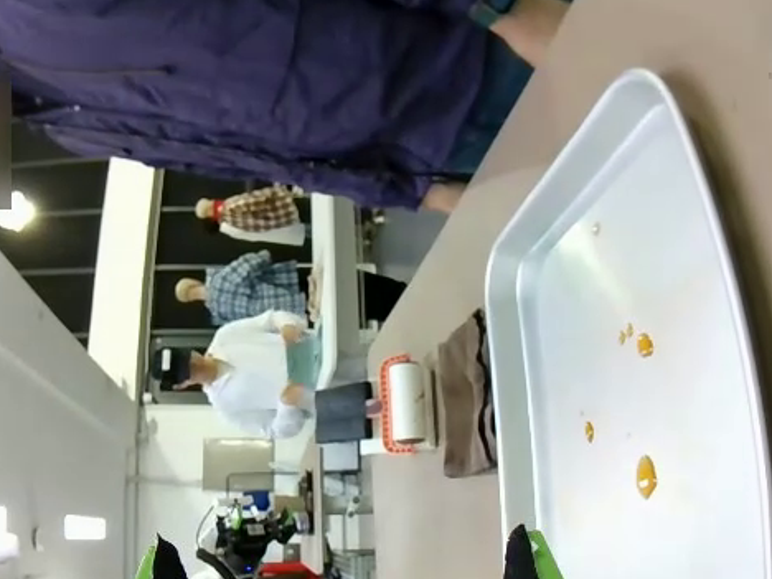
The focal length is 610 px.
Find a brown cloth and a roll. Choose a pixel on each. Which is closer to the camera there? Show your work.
Brown cloth: at (464, 380), depth: about 63.9 cm
Roll: at (406, 413), depth: about 77.9 cm
Compare the depths: 63.9 < 77.9
Closer: brown cloth
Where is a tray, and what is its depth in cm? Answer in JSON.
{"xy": [611, 256], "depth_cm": 36.6}
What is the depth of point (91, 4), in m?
0.506
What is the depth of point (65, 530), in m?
3.899
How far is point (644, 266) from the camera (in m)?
0.328
